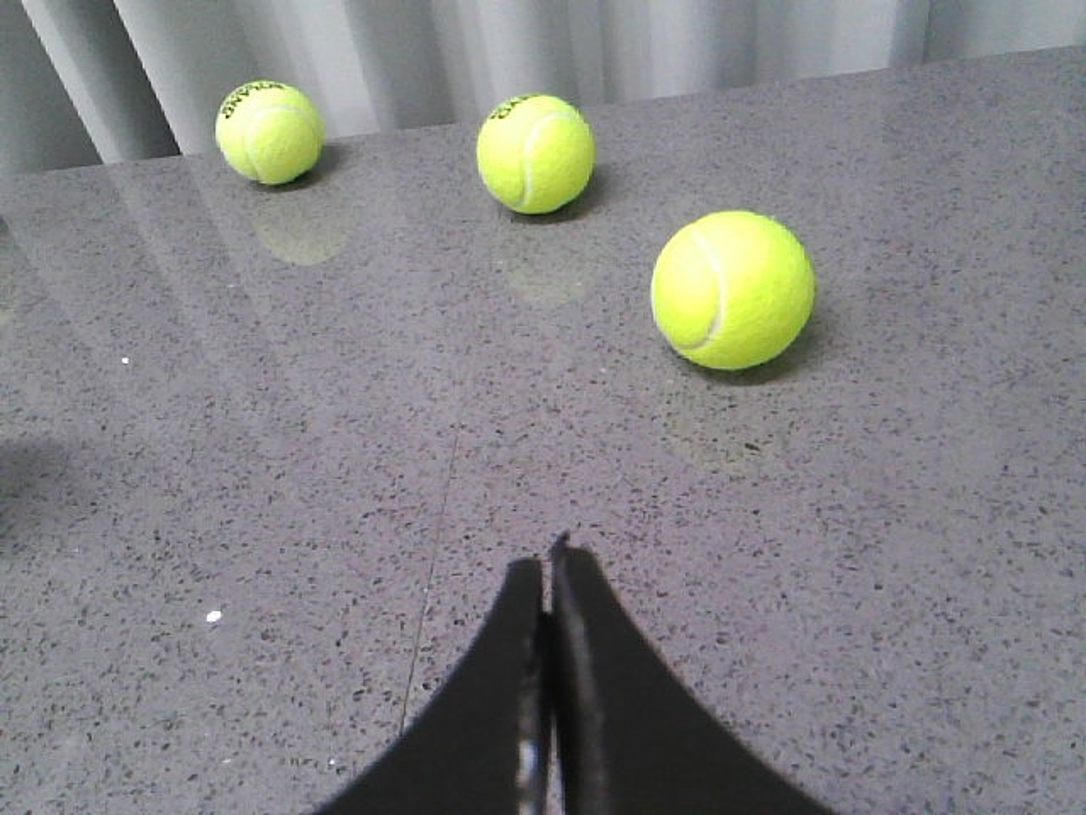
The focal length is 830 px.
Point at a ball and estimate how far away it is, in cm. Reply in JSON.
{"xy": [733, 275], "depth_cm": 33.1}
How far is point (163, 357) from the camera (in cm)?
44.1
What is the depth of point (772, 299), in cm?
33.3
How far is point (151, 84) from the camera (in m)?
0.617
